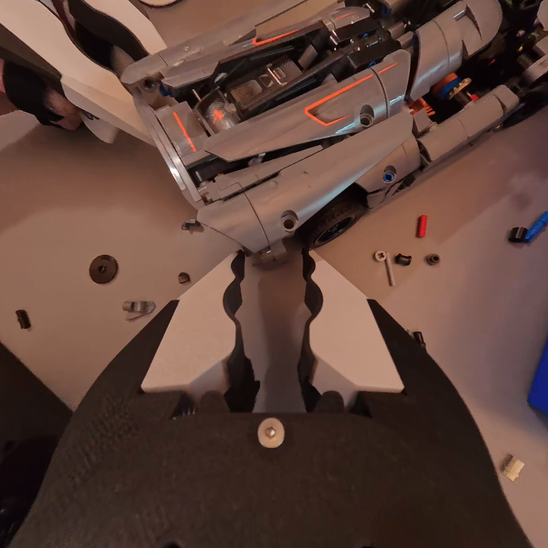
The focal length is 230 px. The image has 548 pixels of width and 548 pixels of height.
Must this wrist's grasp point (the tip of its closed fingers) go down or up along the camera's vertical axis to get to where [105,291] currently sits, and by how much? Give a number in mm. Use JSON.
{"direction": "down", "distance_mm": 29}

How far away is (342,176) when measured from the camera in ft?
0.334

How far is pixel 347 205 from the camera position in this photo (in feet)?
0.426

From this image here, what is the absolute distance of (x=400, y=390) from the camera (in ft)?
0.203

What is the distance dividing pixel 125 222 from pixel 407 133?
0.207m

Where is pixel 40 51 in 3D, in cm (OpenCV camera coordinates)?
(-11.8, -11.2, 11.6)

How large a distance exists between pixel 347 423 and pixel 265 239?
0.243 ft

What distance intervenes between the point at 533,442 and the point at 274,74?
246mm

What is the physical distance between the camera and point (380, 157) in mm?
105

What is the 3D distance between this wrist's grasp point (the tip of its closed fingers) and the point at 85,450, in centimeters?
12.3

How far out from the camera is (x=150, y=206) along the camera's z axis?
0.193 meters

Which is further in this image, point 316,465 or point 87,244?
point 87,244

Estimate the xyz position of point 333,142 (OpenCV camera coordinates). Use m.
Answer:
(0.027, -0.061, 0.106)

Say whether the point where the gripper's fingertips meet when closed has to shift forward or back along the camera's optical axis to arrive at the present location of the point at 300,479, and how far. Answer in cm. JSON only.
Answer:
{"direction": "back", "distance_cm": 10.9}

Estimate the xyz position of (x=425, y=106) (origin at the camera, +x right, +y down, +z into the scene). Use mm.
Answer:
(91, -100, 138)

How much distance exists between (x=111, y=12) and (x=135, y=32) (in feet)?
0.046

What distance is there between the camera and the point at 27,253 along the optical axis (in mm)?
200

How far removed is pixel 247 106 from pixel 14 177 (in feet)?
0.851

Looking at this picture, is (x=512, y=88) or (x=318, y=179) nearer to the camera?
(x=318, y=179)

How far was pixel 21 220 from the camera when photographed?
0.675 feet

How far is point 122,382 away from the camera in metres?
0.063

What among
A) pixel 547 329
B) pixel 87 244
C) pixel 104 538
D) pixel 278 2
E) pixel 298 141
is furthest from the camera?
pixel 87 244

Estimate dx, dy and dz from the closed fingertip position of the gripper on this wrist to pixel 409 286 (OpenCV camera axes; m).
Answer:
(0.093, 0.023, 0.007)

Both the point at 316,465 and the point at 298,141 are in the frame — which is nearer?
the point at 316,465

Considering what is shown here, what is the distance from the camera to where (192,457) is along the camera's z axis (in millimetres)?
46

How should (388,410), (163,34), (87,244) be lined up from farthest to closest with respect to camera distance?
(163,34)
(87,244)
(388,410)

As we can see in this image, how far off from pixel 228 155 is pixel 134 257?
0.455 ft
